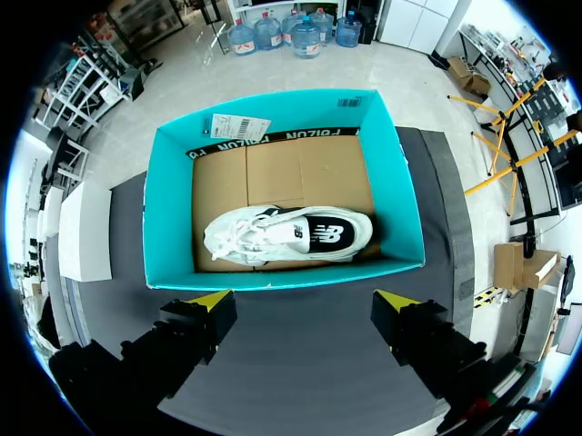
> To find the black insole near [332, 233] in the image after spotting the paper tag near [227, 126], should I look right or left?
right
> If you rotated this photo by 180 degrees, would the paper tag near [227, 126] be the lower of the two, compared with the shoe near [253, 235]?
yes
